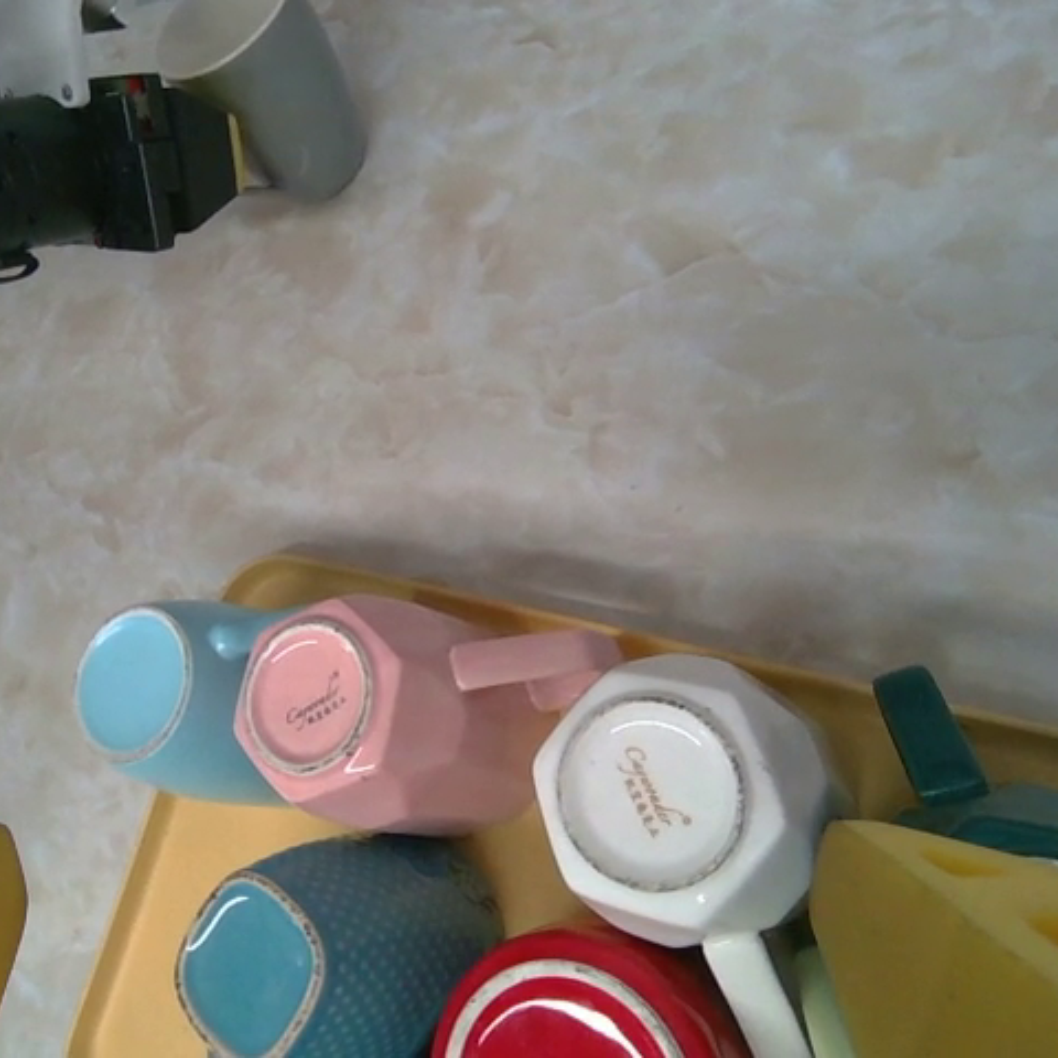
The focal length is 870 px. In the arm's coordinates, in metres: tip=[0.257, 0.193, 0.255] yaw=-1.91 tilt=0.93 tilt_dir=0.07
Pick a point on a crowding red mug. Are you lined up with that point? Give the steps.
Crowding red mug: at (580, 990)
Going straight down, the gripper lands at: (685, 871)
Error right in the picture: about -0.036 m
Error up in the picture: about -0.028 m
Picture right, in the arm's axes = (cos(yaw), sin(yaw)) = (cos(-1.91), sin(-1.91)) = (-0.333, -0.943)
Picture up, in the arm's axes = (-sin(yaw), cos(yaw)) = (0.943, -0.333)
Move = error right * picture right + error up * picture up = -0.036 * (-0.333, -0.943) + (-0.028) * (0.943, -0.333) = (-0.014, 0.043) m
Target = tip + move = (0.257, 0.193) + (-0.014, 0.043) = (0.243, 0.236) m
Length of the move = sqrt((-0.014)^2 + 0.043^2) = 0.045 m
Lined up (within 0.02 m)? 0.045 >= 0.02, so no
